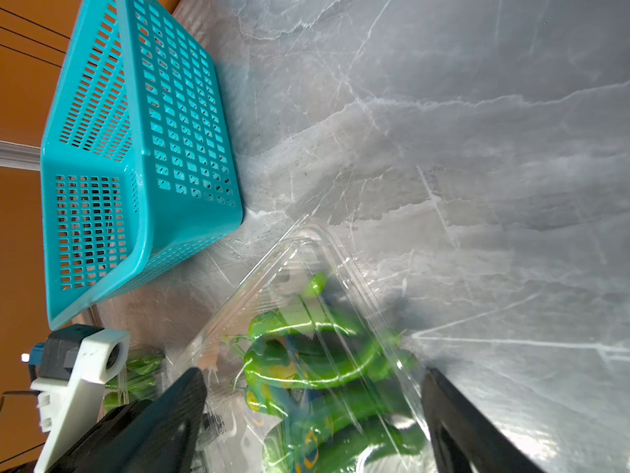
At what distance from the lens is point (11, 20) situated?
1.205 feet

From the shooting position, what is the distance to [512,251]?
5.47 inches

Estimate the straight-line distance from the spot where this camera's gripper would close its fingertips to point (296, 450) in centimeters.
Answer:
11.3

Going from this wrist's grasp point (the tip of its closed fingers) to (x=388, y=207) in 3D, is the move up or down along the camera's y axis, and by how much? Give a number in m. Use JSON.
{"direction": "up", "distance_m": 0.067}

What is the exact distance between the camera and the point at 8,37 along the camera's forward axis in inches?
15.27

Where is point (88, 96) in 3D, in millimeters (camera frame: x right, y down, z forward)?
(-291, -168, 331)

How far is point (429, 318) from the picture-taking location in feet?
0.54

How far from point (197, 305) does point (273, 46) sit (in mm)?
278

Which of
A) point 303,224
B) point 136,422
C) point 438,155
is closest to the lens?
point 136,422

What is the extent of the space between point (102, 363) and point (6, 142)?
0.75 metres

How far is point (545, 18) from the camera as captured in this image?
0.13m

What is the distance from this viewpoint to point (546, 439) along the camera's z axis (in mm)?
132

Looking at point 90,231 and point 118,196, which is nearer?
point 90,231

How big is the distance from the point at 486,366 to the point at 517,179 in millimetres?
94

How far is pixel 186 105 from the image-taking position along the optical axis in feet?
0.74

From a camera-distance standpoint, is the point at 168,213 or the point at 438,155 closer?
the point at 438,155

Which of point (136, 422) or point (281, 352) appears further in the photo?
point (281, 352)

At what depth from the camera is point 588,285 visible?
123 mm

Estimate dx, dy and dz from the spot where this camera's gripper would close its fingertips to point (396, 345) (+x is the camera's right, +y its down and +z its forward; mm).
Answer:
(54, 18, 79)

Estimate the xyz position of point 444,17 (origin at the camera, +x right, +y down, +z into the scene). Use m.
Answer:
(0.077, -0.121, 0.156)

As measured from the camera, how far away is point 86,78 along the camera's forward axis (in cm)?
31.1

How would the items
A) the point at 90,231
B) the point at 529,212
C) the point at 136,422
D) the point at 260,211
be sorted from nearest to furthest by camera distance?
1. the point at 136,422
2. the point at 529,212
3. the point at 260,211
4. the point at 90,231

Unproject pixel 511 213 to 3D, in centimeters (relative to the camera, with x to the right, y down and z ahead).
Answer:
(10.2, -1.2, 13.9)

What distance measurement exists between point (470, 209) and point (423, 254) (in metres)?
0.04

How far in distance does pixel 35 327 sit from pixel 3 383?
10.7 centimetres

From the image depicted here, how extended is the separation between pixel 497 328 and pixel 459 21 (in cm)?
16.1

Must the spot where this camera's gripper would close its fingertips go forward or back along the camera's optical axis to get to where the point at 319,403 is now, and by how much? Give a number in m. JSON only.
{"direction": "forward", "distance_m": 0.082}
